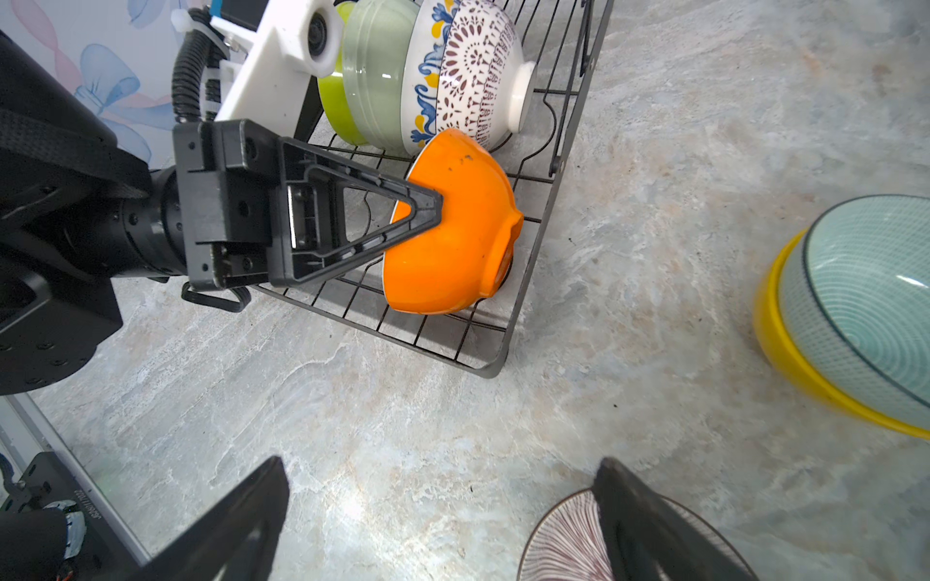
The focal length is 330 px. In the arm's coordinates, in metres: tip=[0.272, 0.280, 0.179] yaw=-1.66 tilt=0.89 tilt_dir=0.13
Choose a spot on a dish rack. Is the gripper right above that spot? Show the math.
Dish rack: at (466, 337)
Going straight down, the gripper lands at: (502, 453)
Gap right in the image ≈ -0.027 m
Gap up in the image ≈ 0.084 m
Image right, in the arm's axes = (cos(yaw), sin(yaw)) = (cos(-1.66), sin(-1.66)) = (-0.089, -0.996)
Image up, in the arm's axes = (-sin(yaw), cos(yaw)) = (0.996, -0.089)
Move = gap right · image right + gap up · image up = -0.027 · (-0.089, -0.996) + 0.084 · (0.996, -0.089) = (0.086, 0.019) m
New position = tip + move = (0.272, 0.280) + (0.086, 0.019) = (0.358, 0.299) m
Distance to move = √(0.086² + 0.019²) = 0.088 m
Lined up (within 0.02 m)? 0.088 ≥ 0.02, so no
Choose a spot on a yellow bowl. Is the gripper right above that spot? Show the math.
Yellow bowl: at (782, 354)
Going straight down, the gripper lands at: (502, 453)
Gap right in the image ≈ 0.158 m
Gap up in the image ≈ 0.050 m
Image right, in the arm's axes = (cos(yaw), sin(yaw)) = (cos(-1.66), sin(-1.66)) = (-0.089, -0.996)
Image up, in the arm's axes = (-sin(yaw), cos(yaw)) = (0.996, -0.089)
Move = gap right · image right + gap up · image up = 0.158 · (-0.089, -0.996) + 0.050 · (0.996, -0.089) = (0.036, -0.162) m
New position = tip + move = (0.272, 0.280) + (0.036, -0.162) = (0.308, 0.118) m
Distance to move = √(0.036² + (-0.162)²) = 0.166 m
Lined up (within 0.02 m)? 0.166 ≥ 0.02, so no
